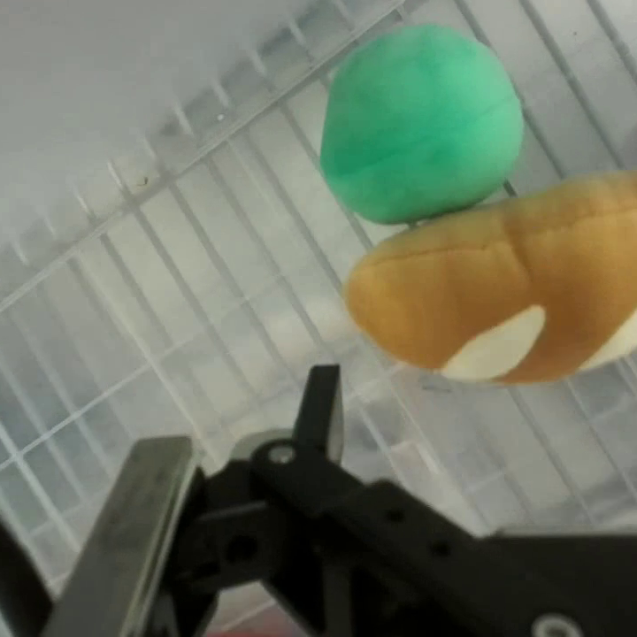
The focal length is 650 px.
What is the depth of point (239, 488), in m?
0.113
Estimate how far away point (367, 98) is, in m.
0.210
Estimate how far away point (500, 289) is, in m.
0.201
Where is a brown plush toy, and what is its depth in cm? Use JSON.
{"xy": [559, 273], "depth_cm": 19.7}
